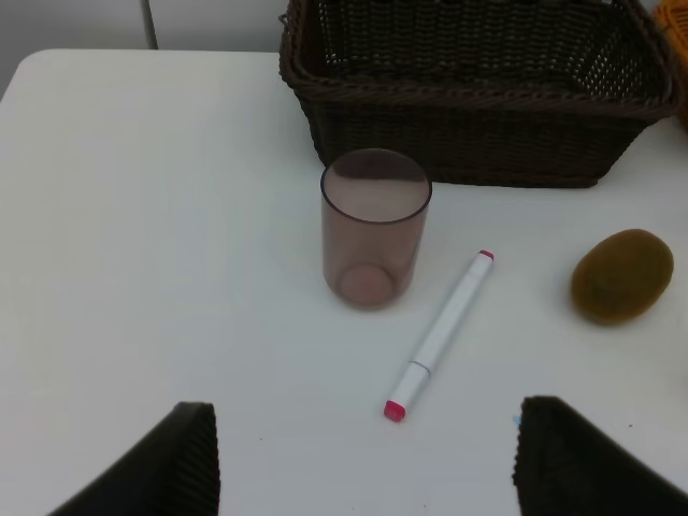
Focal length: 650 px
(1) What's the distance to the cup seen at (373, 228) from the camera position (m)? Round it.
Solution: Around 0.40 meters.
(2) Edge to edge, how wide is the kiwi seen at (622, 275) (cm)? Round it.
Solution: Around 8 centimeters.
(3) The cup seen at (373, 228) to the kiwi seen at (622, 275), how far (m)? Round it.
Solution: Around 0.19 meters.
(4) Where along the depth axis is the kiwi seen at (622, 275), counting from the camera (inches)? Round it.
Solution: Around 18 inches.
